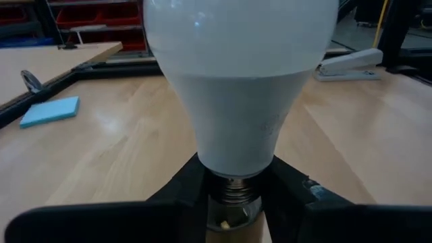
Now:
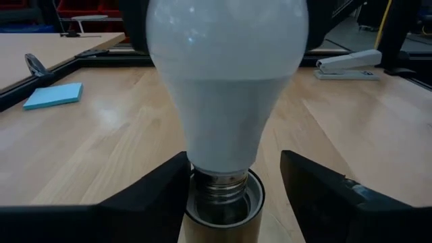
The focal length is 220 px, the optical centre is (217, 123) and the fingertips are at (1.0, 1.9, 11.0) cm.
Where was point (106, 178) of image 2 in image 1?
[104, 195]
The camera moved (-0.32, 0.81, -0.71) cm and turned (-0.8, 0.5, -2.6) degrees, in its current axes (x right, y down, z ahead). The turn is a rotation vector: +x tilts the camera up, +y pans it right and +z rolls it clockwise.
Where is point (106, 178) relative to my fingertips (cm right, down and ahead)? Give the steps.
Same point in image 1: (104, 195)
Lens distortion: small
With the camera's turn undone = (104, 195) rotated by (0.8, -0.5, 2.6) degrees = (99, 187)
Disparity in y = 187 - 178 = 9 px, too small to triangulate
Depth by eye ≈ 21.3 cm
Right of the camera = (x - centre x) * depth / focal length = (106 - 217) * 21.3 / 220 = -10.7 cm
Down from the camera = (y - centre y) * depth / focal length = (178 - 123) * 21.3 / 220 = 5.3 cm
From the fingertips = (right, down, depth) - fingertips = (-10.7, 5.3, 21.3) - (1.0, 1.9, 11.0) = (-11.7, 3.4, 10.3) cm
Between the fingers? no
